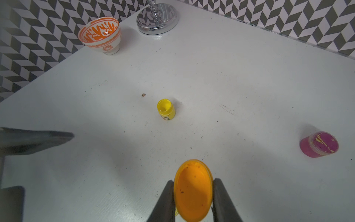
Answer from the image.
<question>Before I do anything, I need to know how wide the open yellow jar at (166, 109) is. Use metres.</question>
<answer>roughly 0.032 m</answer>
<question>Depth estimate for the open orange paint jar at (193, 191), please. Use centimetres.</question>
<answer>Looks like 8.4 cm.</answer>
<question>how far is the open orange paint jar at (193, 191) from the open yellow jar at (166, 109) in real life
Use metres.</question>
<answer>Estimated: 0.194 m.</answer>
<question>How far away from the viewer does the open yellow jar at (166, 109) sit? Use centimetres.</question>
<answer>26.2 cm.</answer>
